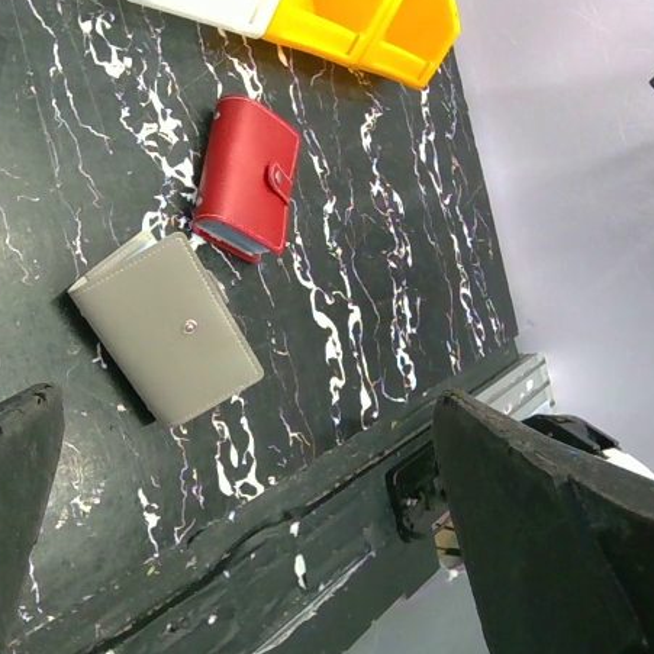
| closer: the card holder at pixel <150, 296> or the orange bin at pixel <337, 9> | The card holder |
| the red wallet at pixel <242, 200> size along longest axis | 11.2 centimetres |
| the card holder at pixel <150, 296> to the red wallet at pixel <242, 200> dist | 11.5 centimetres |
